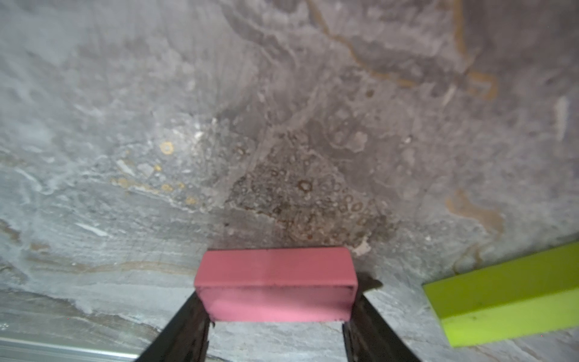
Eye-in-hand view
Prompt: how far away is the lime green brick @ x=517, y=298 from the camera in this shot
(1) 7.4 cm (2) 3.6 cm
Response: 1

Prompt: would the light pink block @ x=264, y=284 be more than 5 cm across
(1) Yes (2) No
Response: 2

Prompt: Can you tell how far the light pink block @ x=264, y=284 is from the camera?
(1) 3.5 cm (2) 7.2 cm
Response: 2

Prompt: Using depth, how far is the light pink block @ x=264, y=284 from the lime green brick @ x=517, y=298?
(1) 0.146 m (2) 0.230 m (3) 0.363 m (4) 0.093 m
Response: 4

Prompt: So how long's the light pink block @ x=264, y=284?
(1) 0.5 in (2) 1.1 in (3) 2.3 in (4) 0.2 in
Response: 3

